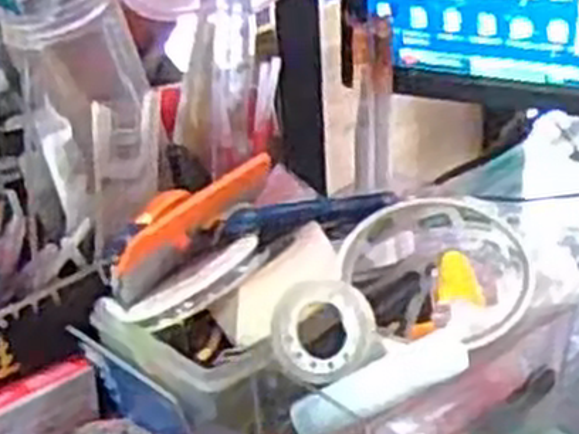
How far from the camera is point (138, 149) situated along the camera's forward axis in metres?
0.514

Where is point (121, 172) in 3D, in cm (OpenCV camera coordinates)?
(-7.6, -2.0, 51.2)

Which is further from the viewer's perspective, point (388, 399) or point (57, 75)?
point (57, 75)

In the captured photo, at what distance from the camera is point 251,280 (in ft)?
1.625

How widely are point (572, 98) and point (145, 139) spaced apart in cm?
25.3

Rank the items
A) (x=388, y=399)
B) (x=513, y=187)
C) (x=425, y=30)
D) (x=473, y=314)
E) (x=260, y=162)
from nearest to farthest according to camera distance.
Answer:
(x=388, y=399) < (x=473, y=314) < (x=260, y=162) < (x=425, y=30) < (x=513, y=187)

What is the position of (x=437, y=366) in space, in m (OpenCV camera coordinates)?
(0.059, 0.059, 0.441)

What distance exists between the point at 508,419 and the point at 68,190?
0.743ft

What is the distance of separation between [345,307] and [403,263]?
8.6 centimetres

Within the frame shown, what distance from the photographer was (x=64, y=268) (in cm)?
51.9

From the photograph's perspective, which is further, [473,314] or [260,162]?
[260,162]

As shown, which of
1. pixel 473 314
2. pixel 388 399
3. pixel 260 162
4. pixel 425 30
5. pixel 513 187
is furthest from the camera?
pixel 513 187

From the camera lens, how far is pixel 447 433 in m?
0.469

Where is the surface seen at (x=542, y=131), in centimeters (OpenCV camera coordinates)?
(18.6, -6.3, 82.5)

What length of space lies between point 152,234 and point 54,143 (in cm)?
6.1

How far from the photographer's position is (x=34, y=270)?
0.509m

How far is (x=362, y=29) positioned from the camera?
64.0cm

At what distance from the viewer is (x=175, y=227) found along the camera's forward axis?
1.698ft

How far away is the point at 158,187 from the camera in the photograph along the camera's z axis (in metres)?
0.537

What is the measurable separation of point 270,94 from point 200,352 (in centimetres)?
13.8

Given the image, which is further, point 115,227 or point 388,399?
point 115,227

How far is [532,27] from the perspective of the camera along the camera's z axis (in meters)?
0.613
